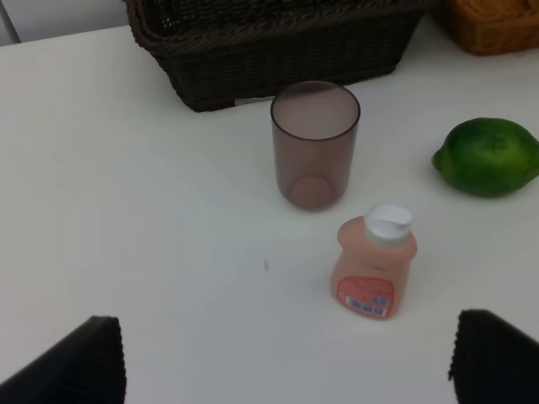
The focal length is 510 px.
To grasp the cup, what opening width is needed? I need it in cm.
6.3 cm
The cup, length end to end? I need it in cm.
11.4 cm
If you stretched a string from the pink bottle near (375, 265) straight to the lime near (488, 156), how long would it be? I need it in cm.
16.3 cm
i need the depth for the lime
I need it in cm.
42.1 cm
